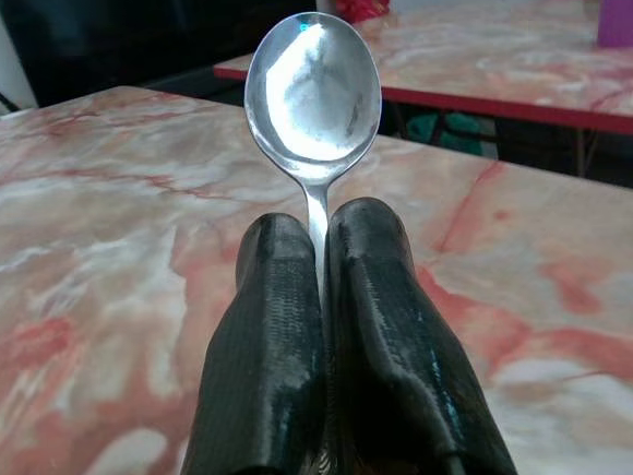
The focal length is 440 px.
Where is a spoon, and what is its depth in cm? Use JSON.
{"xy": [313, 86], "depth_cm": 12.6}
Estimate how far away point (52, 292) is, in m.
0.279
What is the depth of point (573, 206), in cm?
28.4
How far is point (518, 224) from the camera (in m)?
0.275
